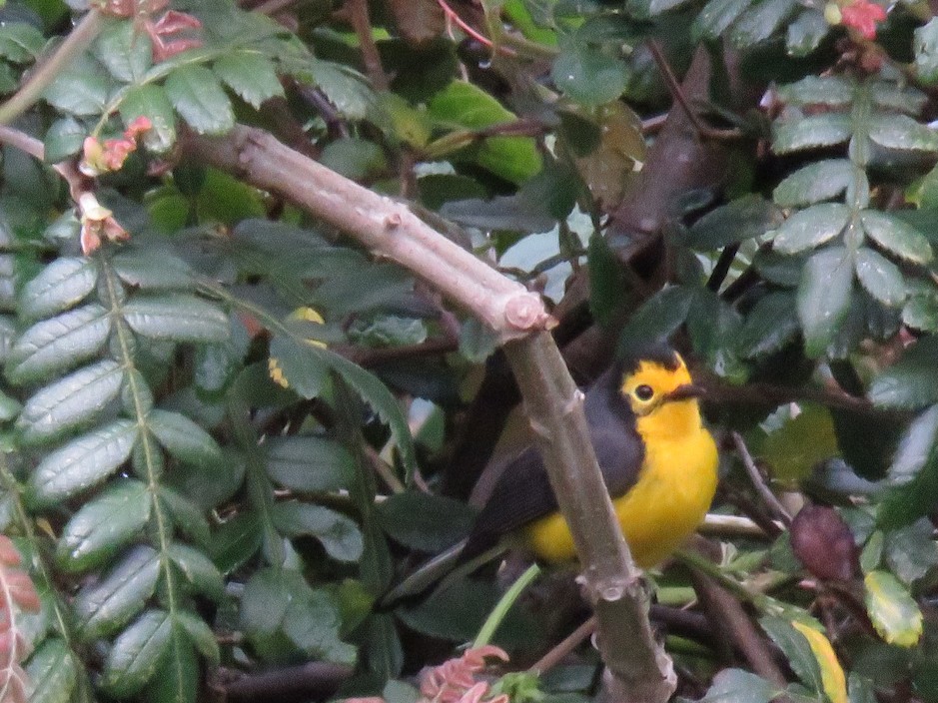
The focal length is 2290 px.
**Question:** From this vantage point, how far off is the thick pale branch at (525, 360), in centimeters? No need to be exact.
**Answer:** Roughly 68 cm.

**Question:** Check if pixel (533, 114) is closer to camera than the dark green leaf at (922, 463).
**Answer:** No.

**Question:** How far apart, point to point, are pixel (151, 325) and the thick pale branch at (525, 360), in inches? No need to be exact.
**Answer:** Roughly 6 in in a straight line.

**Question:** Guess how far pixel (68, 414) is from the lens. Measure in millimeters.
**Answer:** It's 729 mm away.

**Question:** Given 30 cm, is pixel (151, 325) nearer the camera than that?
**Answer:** No.

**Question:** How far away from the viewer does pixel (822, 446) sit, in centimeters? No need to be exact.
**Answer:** Approximately 97 cm.

